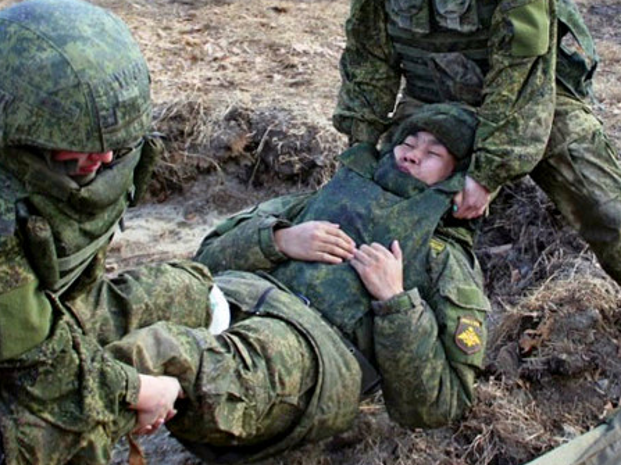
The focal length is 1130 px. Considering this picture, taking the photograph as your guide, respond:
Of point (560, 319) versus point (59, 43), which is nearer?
point (59, 43)

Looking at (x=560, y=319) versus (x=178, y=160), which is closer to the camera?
(x=560, y=319)

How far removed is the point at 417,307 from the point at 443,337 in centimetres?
14

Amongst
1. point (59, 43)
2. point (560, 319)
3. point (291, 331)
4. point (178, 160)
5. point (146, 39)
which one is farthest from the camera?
point (146, 39)

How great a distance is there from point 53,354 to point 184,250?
8.61ft

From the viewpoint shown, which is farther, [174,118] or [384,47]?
[174,118]

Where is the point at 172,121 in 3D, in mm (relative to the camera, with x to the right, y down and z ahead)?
(-709, -576, 5906)

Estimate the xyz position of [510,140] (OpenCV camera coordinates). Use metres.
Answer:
(0.64, -0.29, 3.60)

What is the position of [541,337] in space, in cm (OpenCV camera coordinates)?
(83, 38, 403)

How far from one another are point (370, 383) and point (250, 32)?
5.02 metres

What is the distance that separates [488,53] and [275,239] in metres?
1.00

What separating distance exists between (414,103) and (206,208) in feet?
5.73

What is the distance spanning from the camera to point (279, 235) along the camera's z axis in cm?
365

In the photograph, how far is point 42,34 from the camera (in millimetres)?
2429

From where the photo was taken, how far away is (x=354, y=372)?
11.0 ft

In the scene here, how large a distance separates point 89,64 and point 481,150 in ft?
5.13

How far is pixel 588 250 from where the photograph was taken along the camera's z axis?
15.2ft

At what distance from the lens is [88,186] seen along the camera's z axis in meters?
2.56

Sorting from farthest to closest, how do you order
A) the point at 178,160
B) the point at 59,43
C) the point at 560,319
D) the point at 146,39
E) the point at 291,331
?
the point at 146,39 → the point at 178,160 → the point at 560,319 → the point at 291,331 → the point at 59,43

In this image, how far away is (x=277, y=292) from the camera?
3.44 metres

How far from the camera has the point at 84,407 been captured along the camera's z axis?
261 centimetres

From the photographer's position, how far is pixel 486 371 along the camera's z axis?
399 centimetres

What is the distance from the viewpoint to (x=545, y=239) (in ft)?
15.6
